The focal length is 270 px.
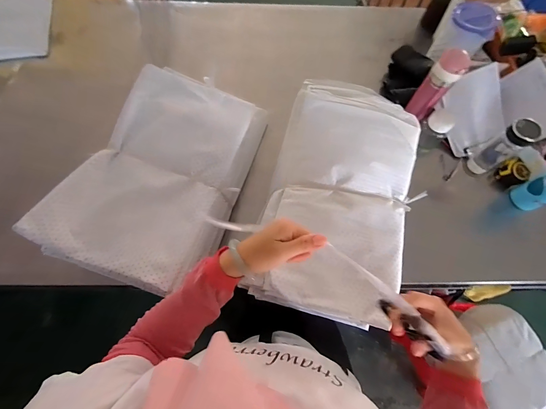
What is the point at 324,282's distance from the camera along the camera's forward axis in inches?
20.44

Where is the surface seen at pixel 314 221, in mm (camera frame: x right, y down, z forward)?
(85, 35, 557)

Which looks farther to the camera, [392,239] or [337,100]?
[337,100]

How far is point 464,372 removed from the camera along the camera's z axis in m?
0.376

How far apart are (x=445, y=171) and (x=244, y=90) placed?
28.02 inches

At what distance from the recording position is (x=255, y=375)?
10.87 inches

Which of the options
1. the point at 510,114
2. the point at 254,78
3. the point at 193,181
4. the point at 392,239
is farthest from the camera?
the point at 254,78

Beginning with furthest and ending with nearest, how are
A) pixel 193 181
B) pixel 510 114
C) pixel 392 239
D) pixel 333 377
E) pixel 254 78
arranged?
1. pixel 254 78
2. pixel 510 114
3. pixel 193 181
4. pixel 392 239
5. pixel 333 377

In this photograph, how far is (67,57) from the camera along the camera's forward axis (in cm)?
106.3

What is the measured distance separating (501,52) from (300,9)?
0.629m

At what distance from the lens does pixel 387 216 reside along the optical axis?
22.14 inches

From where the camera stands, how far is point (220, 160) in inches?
24.37

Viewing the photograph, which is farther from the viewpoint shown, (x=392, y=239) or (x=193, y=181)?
(x=193, y=181)

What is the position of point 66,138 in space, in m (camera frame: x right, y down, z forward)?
(-0.885, -0.283, 1.171)

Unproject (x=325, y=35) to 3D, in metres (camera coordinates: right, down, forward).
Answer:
(0.184, -0.589, 0.949)

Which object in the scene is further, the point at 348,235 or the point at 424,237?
the point at 424,237

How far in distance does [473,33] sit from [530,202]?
1.576 ft

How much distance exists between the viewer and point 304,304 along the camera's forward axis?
0.505 metres

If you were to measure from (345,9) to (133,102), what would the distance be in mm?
775

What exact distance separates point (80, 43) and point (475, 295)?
67.82 inches

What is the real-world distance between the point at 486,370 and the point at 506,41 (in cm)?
104.2

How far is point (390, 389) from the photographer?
1.205 metres

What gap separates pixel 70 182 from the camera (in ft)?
1.731
